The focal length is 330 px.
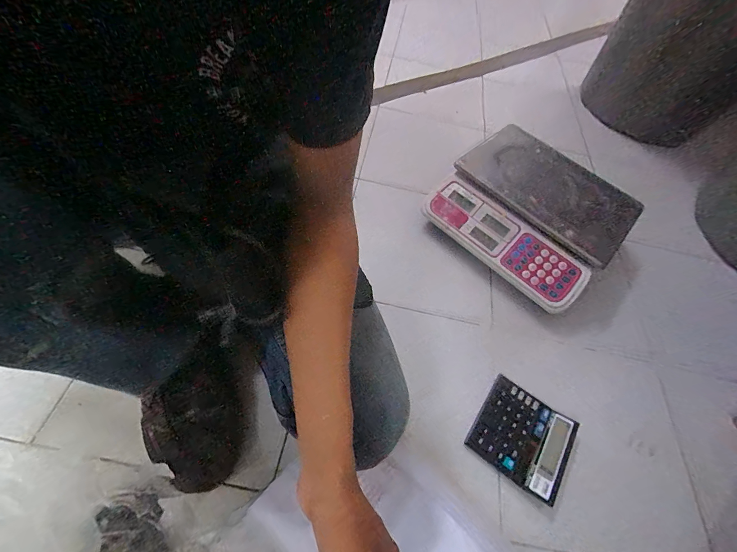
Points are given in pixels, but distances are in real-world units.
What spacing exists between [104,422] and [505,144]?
856mm

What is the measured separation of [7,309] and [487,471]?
1.742ft

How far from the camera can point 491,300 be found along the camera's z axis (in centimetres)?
62.4

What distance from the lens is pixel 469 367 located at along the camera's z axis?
54.8 centimetres

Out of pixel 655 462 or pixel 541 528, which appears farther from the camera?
pixel 655 462

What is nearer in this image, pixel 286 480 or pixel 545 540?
pixel 286 480

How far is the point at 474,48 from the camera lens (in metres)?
1.252

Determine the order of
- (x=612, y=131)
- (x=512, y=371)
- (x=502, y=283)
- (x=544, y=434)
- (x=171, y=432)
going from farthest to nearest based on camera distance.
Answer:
1. (x=612, y=131)
2. (x=502, y=283)
3. (x=512, y=371)
4. (x=544, y=434)
5. (x=171, y=432)

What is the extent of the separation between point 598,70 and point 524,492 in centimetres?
110.4

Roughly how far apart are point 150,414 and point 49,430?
0.137 metres

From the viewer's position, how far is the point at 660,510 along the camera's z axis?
478 mm

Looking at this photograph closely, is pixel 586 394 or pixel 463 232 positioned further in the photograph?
pixel 463 232

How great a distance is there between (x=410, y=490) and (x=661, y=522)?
1.200 feet

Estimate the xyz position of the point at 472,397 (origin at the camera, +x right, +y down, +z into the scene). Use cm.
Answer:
(16.1, 18.9, 52.0)

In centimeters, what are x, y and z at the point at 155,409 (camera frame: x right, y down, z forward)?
(-24.9, 15.6, 39.0)

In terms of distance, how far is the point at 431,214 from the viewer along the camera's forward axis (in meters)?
0.662

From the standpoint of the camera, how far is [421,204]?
67.4 cm

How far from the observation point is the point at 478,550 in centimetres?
39.2

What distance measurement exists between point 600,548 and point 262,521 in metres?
0.434

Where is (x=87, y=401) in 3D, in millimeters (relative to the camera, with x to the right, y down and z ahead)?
(-374, 167, 444)

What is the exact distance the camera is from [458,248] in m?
0.645

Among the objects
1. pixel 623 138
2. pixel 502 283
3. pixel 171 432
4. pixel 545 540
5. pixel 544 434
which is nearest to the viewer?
pixel 171 432

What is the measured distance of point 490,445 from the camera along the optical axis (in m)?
0.478
